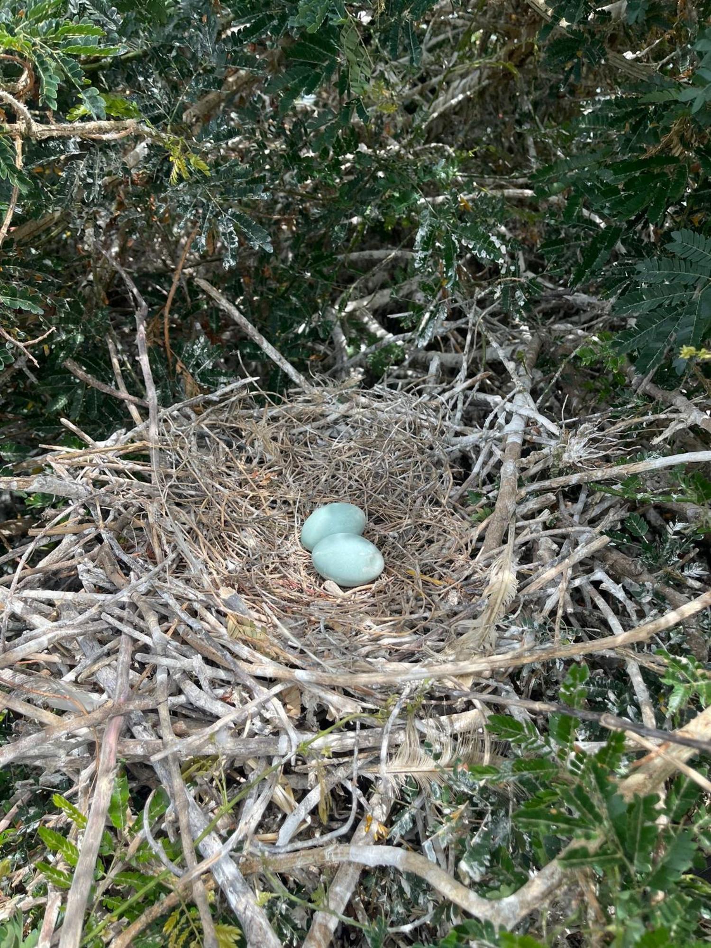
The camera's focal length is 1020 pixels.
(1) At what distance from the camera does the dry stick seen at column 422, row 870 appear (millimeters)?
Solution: roughly 551 mm
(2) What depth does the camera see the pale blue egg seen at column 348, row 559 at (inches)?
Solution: roughly 30.9 in
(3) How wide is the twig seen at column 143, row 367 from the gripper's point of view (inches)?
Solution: roughly 0.3 in
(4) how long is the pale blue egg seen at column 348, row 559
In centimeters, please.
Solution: roughly 5.7 cm
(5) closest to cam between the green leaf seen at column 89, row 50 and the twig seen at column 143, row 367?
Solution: the green leaf
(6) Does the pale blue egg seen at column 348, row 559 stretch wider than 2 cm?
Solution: yes
